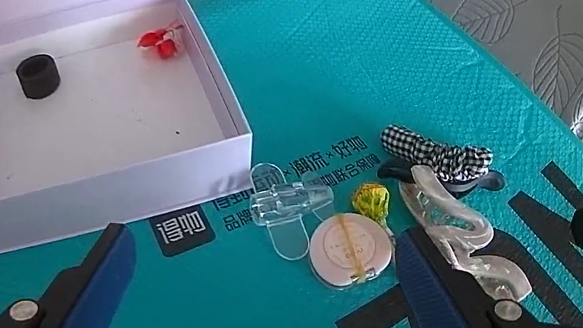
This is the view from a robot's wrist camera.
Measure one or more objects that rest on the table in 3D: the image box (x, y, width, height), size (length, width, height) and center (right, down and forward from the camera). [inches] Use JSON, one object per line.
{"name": "checkered hair clip", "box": [380, 125, 113, 58], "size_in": [3.3, 0.9, 2.1], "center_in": [4.1, -0.1, 11.3]}
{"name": "yellow wrapped candy", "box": [351, 183, 39, 44], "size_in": [1.1, 0.7, 0.9], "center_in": [2.2, 1.2, 10.8]}

